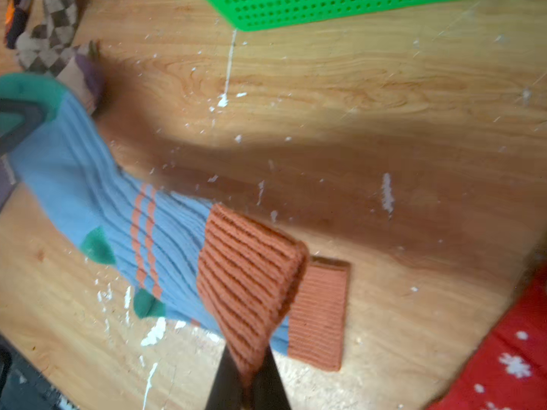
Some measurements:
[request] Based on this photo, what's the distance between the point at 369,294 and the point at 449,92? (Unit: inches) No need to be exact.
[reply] About 6 in.
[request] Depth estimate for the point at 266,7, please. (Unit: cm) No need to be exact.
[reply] About 21 cm.
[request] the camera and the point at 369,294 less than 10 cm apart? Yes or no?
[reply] No.
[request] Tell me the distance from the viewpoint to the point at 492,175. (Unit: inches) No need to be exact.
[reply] About 7 in.
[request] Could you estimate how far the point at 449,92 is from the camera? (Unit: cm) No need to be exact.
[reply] About 20 cm.
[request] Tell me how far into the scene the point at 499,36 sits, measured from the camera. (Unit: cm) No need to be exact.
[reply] About 20 cm.
